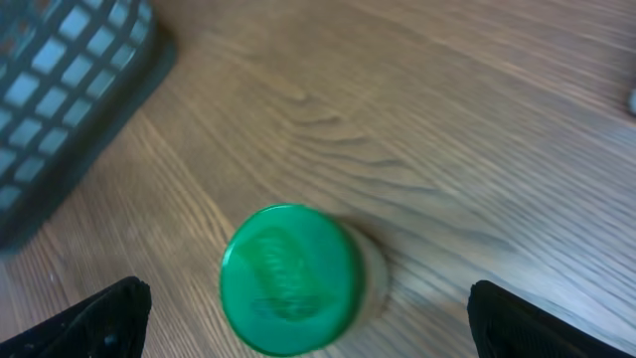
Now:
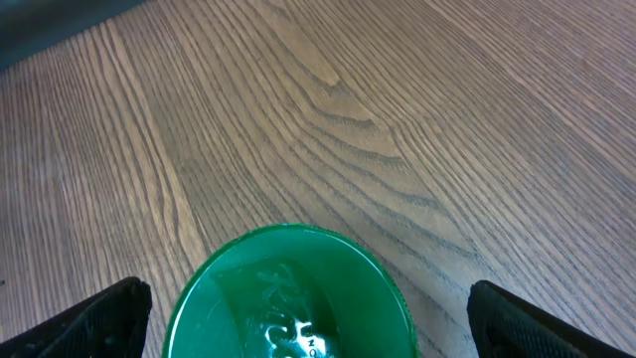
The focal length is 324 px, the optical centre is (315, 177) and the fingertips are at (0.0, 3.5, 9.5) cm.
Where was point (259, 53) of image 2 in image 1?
[245, 95]
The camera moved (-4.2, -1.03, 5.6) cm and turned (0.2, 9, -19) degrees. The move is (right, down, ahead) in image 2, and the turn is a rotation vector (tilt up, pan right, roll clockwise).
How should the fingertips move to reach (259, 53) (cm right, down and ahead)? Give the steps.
Same point in image 1: (245, 95)
Lens distortion: small
With the camera's turn undone = (245, 95) rotated by (-0.2, -9, 19) degrees = (223, 65)
Shift in x = 223 - 259 = -36 px
Pixels from centre = 223 - 315 = -92 px
Depth = (focal length · move right - pixels from centre · move ahead) / shift = (324 · (-4.2) - (-92) · 5.6) / (-36) = (-1360.8 - (-515.2)) / (-36) = -845.6 / (-36) = 23.5 cm
Right of the camera = (x - centre x) · depth / focal length = (259 - 315) · 23.5 / 324 = -4.1 cm
Down from the camera = (y - centre y) · depth / focal length = (53 - 177) · 23.5 / 324 = -9.0 cm
Offset = (right, down, depth) - fingertips = (-4.1, -9.0, 23.5) - (0.0, 3.5, 9.5) = (-4.1, -12.5, 14.0) cm
Would the fingertips close on that exact spot? no
